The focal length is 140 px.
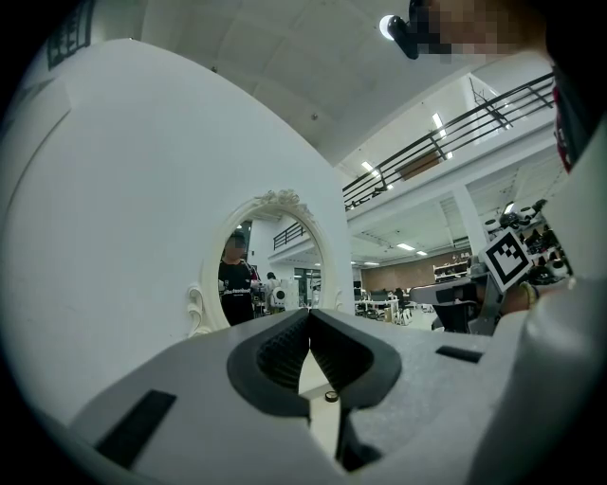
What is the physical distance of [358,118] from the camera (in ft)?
10.067

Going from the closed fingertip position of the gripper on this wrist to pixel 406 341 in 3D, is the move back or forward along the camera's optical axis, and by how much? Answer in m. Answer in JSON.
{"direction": "back", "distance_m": 0.058}

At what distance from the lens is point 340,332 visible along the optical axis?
7.3 cm

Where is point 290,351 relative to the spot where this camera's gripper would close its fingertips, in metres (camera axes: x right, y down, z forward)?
(-0.018, 0.021, -0.029)

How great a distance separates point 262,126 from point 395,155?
3115 millimetres

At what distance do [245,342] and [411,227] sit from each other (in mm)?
4338

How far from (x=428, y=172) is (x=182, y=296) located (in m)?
3.053

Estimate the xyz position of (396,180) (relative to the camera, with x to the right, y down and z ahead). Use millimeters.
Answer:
(1871, -1230, 2510)

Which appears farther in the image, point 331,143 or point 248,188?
point 331,143

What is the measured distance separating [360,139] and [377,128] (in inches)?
22.51

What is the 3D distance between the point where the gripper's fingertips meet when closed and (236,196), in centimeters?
51.8

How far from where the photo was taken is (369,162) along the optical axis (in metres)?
4.503

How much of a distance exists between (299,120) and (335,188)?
4.113m

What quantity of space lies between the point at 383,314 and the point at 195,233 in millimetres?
5963

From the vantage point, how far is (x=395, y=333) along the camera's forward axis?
0.061m

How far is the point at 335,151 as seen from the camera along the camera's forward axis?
4.176m

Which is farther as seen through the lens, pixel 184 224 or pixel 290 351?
pixel 184 224

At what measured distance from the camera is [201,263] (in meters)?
0.382

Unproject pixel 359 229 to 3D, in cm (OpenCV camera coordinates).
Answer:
(126.7, -25.1, 319.0)

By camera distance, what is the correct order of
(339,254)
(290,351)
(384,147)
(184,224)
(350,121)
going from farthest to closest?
(384,147) → (350,121) → (339,254) → (184,224) → (290,351)

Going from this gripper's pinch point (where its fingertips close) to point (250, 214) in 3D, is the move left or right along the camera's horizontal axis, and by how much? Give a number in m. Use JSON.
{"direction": "left", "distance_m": 0.214}

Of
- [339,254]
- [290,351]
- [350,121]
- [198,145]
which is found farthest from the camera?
[350,121]

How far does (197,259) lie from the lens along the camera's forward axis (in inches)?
14.87

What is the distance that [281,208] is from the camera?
0.612 metres

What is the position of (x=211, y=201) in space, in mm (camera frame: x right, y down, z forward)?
(-324, -137, 438)

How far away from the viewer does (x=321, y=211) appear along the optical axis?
0.781 m

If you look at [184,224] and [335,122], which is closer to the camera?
[184,224]
